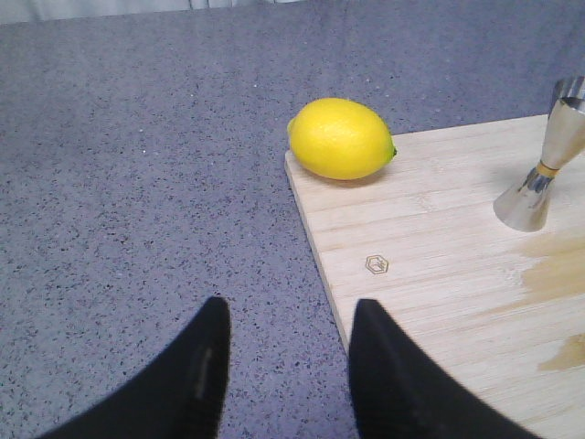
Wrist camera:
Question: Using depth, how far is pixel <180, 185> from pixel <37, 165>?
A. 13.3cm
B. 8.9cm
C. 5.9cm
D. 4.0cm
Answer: A

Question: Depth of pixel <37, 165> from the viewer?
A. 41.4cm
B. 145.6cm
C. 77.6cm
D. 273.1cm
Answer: A

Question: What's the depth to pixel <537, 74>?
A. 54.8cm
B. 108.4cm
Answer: A

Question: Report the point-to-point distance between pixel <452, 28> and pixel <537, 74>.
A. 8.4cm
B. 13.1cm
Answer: B

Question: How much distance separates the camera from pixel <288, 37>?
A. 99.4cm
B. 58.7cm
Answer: B

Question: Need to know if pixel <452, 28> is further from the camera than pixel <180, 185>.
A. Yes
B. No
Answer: A

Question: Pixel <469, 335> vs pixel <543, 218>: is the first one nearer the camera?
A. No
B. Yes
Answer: B

